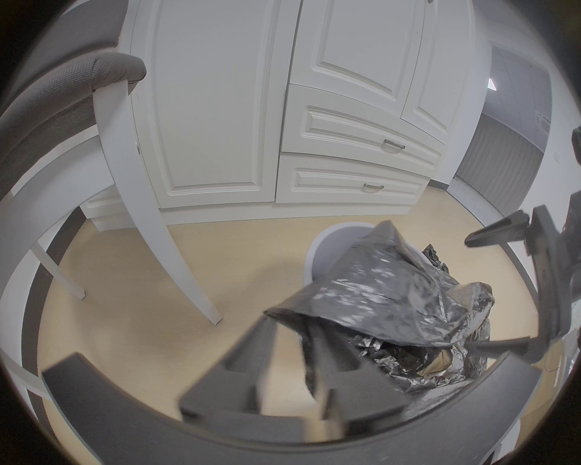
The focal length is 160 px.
The point at (291, 290) lies at roughly forty-one centimetres from the camera.
The distance between the lens and the point at (198, 326) is thirty centimetres.
The distance from the camera to the point at (403, 116) comes out to thirty-nine centimetres.
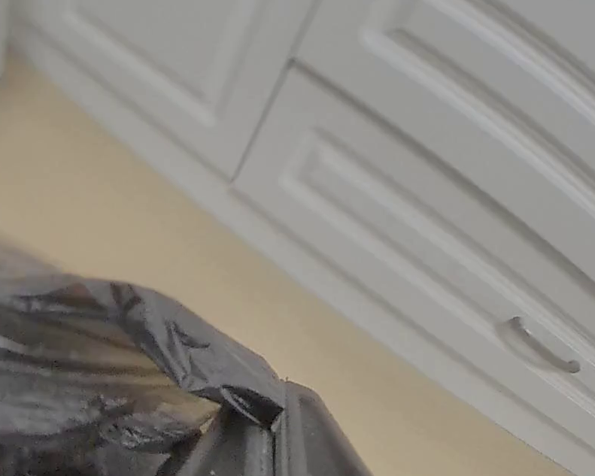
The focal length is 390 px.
The point at (498, 460) lies at roughly forty-eight centimetres from the camera.
The distance between the lens and the point at (453, 372) is forty-nine centimetres.
The distance from the camera to the point at (465, 243) comes out to thirty-eight centimetres.
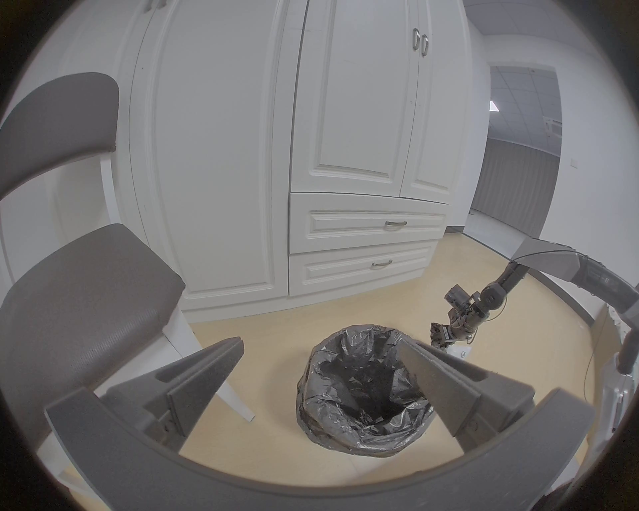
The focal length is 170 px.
The point at (222, 268) lies at roughly forty-seven centimetres from the camera.
The distance between the lens and the point at (318, 230) is fifty-one centimetres.
The distance from the camera to the point at (299, 243) comes out to fifty-one centimetres.
